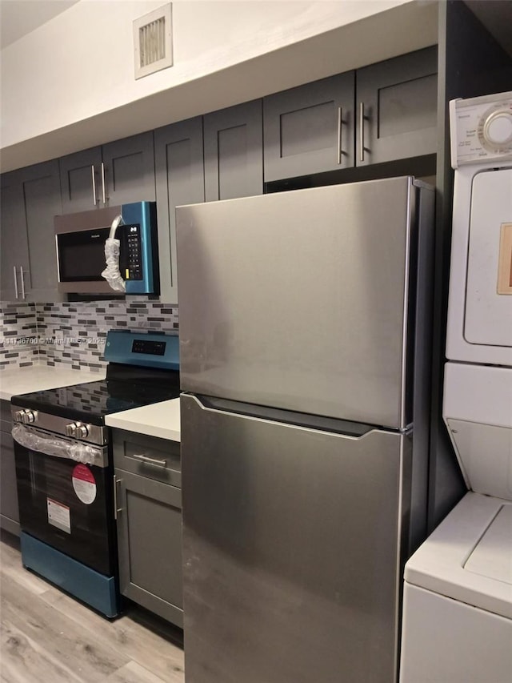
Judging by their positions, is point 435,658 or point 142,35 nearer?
point 435,658

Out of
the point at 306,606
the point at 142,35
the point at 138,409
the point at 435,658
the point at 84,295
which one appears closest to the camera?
the point at 435,658

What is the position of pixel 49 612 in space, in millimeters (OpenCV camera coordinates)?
(-906, 1184, 2219)

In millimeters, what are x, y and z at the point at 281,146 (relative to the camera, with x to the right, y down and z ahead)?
(87, -668, 1741)

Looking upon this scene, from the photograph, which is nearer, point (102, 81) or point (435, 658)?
point (435, 658)

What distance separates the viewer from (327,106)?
1610mm

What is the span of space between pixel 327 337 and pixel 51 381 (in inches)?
86.5

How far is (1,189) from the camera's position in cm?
304

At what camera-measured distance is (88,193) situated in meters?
2.48

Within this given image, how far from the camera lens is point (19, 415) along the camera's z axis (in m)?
2.40

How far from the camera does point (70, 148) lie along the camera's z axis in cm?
244

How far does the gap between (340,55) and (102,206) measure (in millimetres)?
1387

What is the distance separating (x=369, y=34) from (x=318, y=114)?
335mm

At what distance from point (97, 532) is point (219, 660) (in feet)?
2.75

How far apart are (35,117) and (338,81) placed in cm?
139

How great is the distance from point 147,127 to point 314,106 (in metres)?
0.82

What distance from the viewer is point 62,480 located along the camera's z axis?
2223mm

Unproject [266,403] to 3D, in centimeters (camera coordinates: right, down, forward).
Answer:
(3, 16, 132)

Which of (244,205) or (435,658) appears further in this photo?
(244,205)

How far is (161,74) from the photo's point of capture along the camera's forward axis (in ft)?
5.59

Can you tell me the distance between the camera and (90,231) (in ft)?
7.87

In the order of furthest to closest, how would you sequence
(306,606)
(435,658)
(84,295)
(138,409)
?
(84,295), (138,409), (306,606), (435,658)

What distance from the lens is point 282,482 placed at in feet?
4.24
